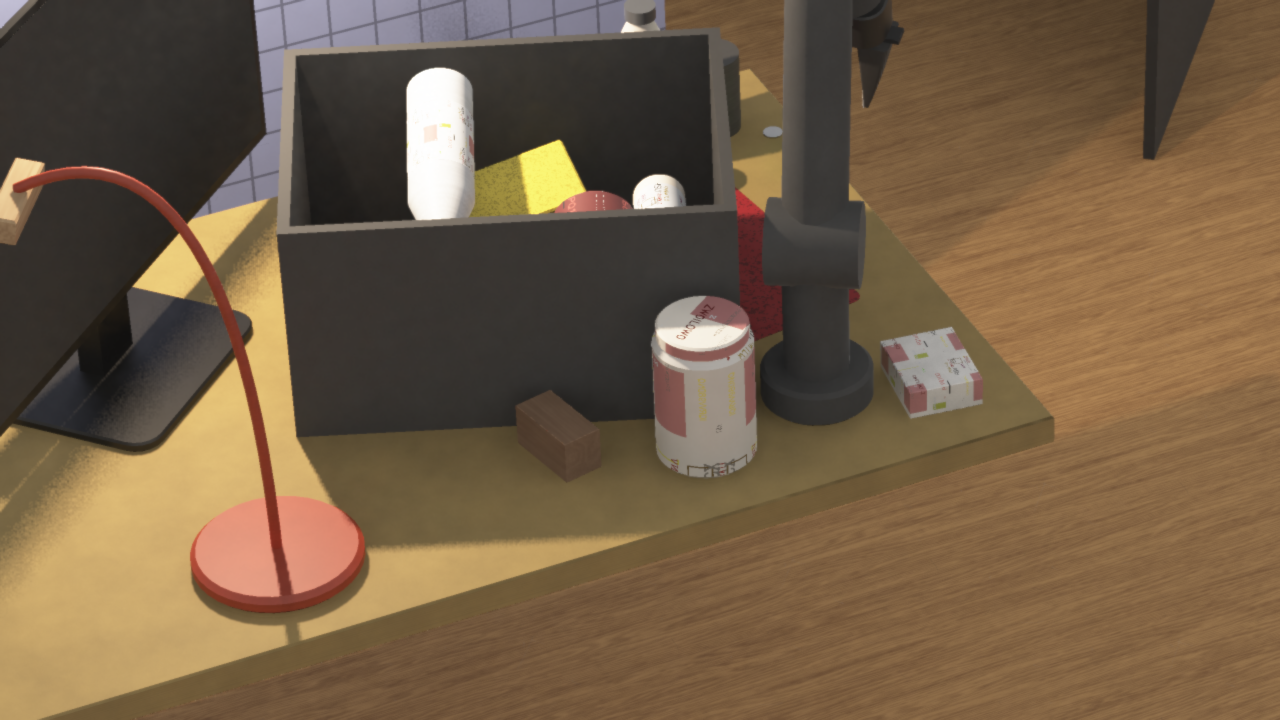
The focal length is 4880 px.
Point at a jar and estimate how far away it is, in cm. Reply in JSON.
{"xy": [704, 387], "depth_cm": 422.2}
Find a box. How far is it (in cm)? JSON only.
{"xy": [931, 372], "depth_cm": 435.4}
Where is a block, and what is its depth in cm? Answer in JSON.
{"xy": [558, 436], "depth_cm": 427.5}
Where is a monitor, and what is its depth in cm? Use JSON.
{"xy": [99, 238], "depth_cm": 433.8}
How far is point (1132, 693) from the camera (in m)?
5.041
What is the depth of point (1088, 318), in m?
5.582
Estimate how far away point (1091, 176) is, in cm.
581.7
